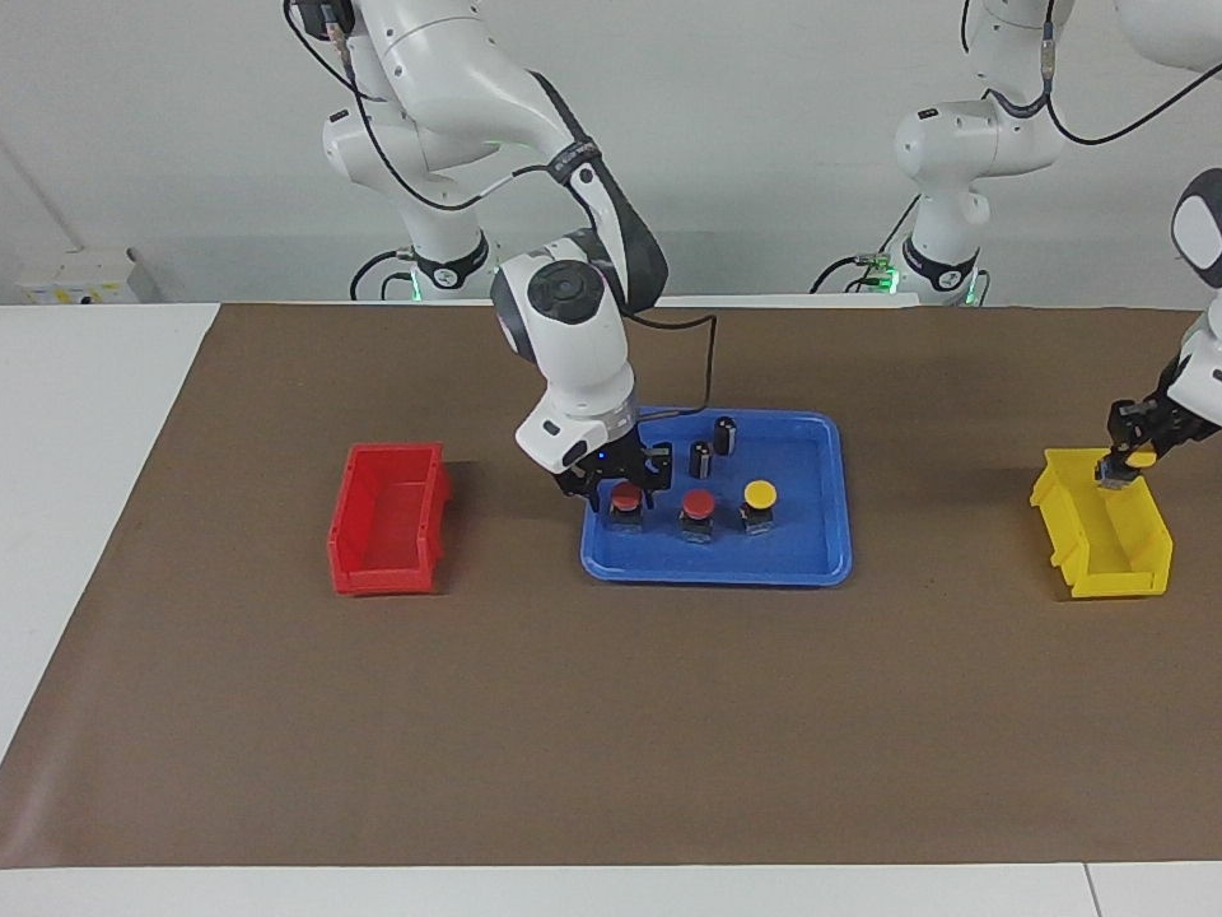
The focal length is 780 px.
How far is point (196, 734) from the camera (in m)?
0.849
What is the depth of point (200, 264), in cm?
190.5
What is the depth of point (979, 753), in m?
0.855
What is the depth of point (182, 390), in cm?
112.2
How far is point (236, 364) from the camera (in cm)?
115.7
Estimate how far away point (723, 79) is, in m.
1.591
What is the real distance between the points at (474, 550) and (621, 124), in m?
1.072
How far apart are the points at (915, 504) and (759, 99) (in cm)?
100.9
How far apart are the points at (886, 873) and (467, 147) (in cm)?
105.4
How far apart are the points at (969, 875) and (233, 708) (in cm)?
80.2
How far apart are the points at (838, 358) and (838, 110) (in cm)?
75.1
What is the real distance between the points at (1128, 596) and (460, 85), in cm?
93.5
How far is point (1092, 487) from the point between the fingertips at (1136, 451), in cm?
16.9
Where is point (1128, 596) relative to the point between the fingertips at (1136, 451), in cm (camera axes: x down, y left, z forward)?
17.7, -3.0, 6.9
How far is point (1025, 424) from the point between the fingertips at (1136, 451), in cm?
23.5
